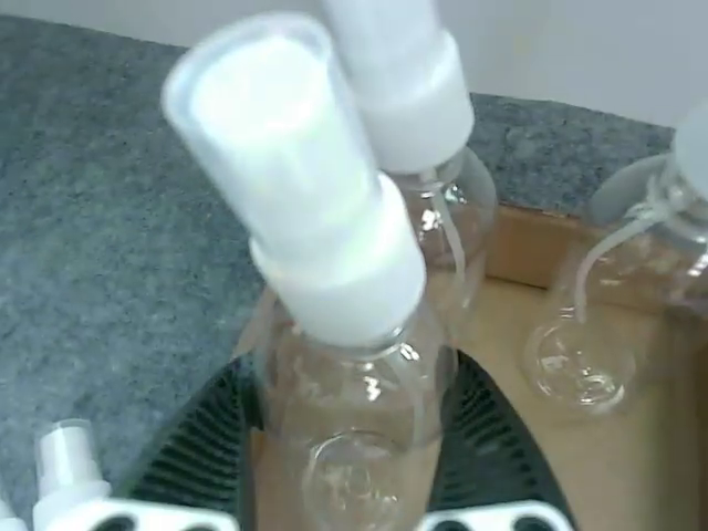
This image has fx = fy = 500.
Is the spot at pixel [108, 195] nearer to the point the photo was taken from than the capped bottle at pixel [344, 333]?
No
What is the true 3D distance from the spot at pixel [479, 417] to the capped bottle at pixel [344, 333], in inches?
1.6
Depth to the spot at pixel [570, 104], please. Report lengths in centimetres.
25.6
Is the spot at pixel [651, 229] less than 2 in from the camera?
No
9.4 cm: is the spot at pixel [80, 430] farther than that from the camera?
Yes
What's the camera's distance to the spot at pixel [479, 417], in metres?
0.099
